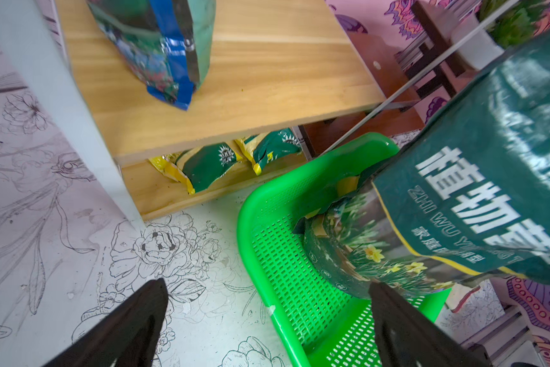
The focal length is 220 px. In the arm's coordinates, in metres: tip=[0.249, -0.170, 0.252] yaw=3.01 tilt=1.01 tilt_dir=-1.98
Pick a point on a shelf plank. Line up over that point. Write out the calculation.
Shelf plank: at (159, 195)
Where the gripper would land: (197, 293)
Gap right in the image ≈ -0.069 m
Gap up in the image ≈ 0.109 m
Image right, in the arm's axes = (cos(yaw), sin(yaw)) = (cos(3.01), sin(3.01)) = (-0.991, 0.131)
Image up, in the arm's axes = (-sin(yaw), cos(yaw)) = (-0.131, -0.991)
Move = gap right · image right + gap up · image up = -0.069 · (-0.991, 0.131) + 0.109 · (-0.131, -0.991) = (0.054, -0.117) m
New position = tip + move = (0.249, -0.170) + (0.054, -0.117) = (0.303, -0.287) m
Length of the move = √(0.054² + (-0.117)²) = 0.129 m
Lined up already (within 0.02 m)? 0.129 ≥ 0.02, so no
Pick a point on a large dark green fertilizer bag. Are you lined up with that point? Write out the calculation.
Large dark green fertilizer bag: at (468, 210)
Where the gripper would land: (197, 293)
Gap right in the image ≈ 0.172 m
Gap up in the image ≈ 0.054 m
Image right, in the arm's axes = (cos(yaw), sin(yaw)) = (cos(3.01), sin(3.01)) = (-0.991, 0.131)
Image up, in the arm's axes = (-sin(yaw), cos(yaw)) = (-0.131, -0.991)
Move = gap right · image right + gap up · image up = 0.172 · (-0.991, 0.131) + 0.054 · (-0.131, -0.991) = (-0.178, -0.031) m
New position = tip + move = (0.249, -0.170) + (-0.178, -0.031) = (0.071, -0.201) m
Length of the move = √((-0.178)² + (-0.031)²) = 0.181 m
Lined up (within 0.02 m)? 0.181 ≥ 0.02, so no
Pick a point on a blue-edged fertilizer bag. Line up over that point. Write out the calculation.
Blue-edged fertilizer bag: at (155, 19)
Where the gripper would land: (197, 293)
Gap right in the image ≈ -0.069 m
Gap up in the image ≈ 0.110 m
Image right, in the arm's axes = (cos(yaw), sin(yaw)) = (cos(3.01), sin(3.01)) = (-0.991, 0.131)
Image up, in the arm's axes = (-sin(yaw), cos(yaw)) = (-0.131, -0.991)
Move = gap right · image right + gap up · image up = -0.069 · (-0.991, 0.131) + 0.110 · (-0.131, -0.991) = (0.054, -0.118) m
New position = tip + move = (0.249, -0.170) + (0.054, -0.118) = (0.303, -0.288) m
Length of the move = √(0.054² + (-0.118)²) = 0.130 m
Lined up already (within 0.02 m)? 0.130 ≥ 0.02, so no
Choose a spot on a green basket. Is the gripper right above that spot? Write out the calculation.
Green basket: at (323, 322)
Where the gripper would land: (197, 293)
Gap right in the image ≈ 0.197 m
Gap up in the image ≈ -0.040 m
Image right, in the arm's axes = (cos(yaw), sin(yaw)) = (cos(3.01), sin(3.01)) = (-0.991, 0.131)
Image up, in the arm's axes = (-sin(yaw), cos(yaw)) = (-0.131, -0.991)
Move = gap right · image right + gap up · image up = 0.197 · (-0.991, 0.131) + (-0.040) · (-0.131, -0.991) = (-0.190, 0.065) m
New position = tip + move = (0.249, -0.170) + (-0.190, 0.065) = (0.059, -0.105) m
Length of the move = √((-0.190)² + 0.065²) = 0.201 m
Lined up (within 0.02 m)? 0.201 ≥ 0.02, so no
